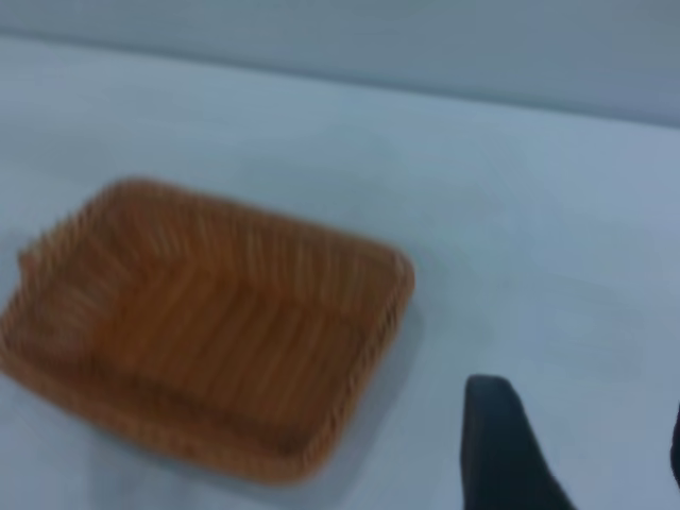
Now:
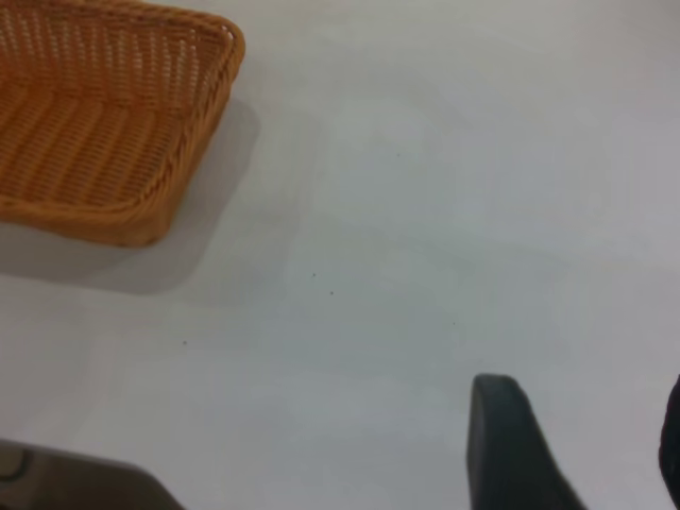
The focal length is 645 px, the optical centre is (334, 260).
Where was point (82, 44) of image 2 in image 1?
[264, 252]
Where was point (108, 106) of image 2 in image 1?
[283, 305]
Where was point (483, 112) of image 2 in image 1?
[676, 332]
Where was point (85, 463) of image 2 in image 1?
out of view
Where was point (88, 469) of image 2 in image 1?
out of view
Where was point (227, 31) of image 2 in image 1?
[399, 263]
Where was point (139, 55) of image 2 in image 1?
[314, 268]
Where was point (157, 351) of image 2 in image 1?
out of view
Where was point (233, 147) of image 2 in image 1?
[397, 353]
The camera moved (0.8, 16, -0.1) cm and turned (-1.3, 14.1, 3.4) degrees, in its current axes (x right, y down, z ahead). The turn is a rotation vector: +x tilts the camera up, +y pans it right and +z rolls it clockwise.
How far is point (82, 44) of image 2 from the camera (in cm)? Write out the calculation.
In image 1: (264, 252)
Lens distortion: small
With the camera's turn undone = (264, 252) rotated by (1.3, -14.1, -3.4) degrees = (95, 246)
Disparity in y = 246 − 44 = 202 px
Pixels from centre = 246 − 260 = -14 px
Depth = (focal length × move down − pixels from centre × move ahead) ÷ disparity = (645 × 16 − (-14) × (-0.1)) ÷ 202 = (10320 − 1.4) ÷ 202 = 10318.6 ÷ 202 = 51.1 cm
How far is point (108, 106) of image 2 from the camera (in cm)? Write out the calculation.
In image 1: (283, 305)
Lens distortion: small
With the camera's turn undone = (283, 305) rotated by (1.3, -14.1, -3.4) degrees = (119, 300)
Disparity in y = 300 − 106 = 194 px
Pixels from centre = 300 − 260 = 40 px
Depth = (focal length × move down − pixels from centre × move ahead) ÷ disparity = (645 × 16 − 40 × (-0.1)) ÷ 194 = (10320 − (-4)) ÷ 194 = 10324 ÷ 194 = 53.2 cm
